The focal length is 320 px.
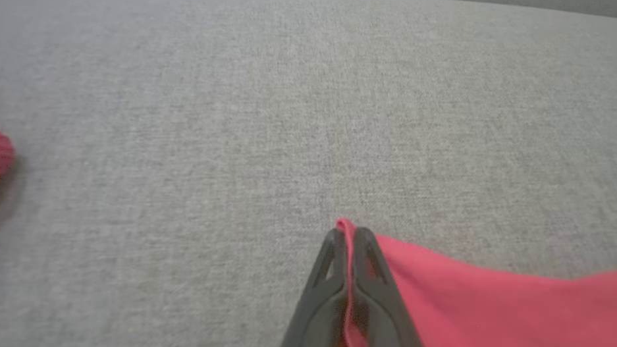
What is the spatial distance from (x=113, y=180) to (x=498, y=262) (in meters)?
0.138

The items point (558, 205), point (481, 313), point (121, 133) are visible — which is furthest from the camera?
point (121, 133)

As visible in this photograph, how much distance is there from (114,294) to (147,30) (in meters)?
0.134

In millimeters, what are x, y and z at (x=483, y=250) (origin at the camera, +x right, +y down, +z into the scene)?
(60, 26, 102)

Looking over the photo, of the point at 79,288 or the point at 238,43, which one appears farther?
the point at 238,43

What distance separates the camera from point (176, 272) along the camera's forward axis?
0.102 meters

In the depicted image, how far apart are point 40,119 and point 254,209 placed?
0.321 feet

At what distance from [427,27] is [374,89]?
0.067 meters

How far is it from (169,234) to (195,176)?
0.023 m

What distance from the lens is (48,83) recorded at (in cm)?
15.3

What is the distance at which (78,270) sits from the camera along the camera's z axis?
0.340 ft

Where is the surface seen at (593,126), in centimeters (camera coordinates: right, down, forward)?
(13.4, -2.3, 13.6)

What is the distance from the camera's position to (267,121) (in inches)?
5.42

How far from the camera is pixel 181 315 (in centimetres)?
9.5

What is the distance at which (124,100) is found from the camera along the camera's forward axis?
0.146m

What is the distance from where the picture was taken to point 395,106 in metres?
0.142

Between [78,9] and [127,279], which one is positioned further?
[78,9]

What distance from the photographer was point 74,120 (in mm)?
140

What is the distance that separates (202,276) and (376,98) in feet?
0.333

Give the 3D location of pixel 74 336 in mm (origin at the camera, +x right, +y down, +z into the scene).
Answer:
(-66, 46, 93)

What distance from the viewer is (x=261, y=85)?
0.495 feet

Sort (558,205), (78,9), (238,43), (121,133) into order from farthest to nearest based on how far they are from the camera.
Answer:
(78,9), (238,43), (121,133), (558,205)

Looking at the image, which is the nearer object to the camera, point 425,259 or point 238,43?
point 425,259
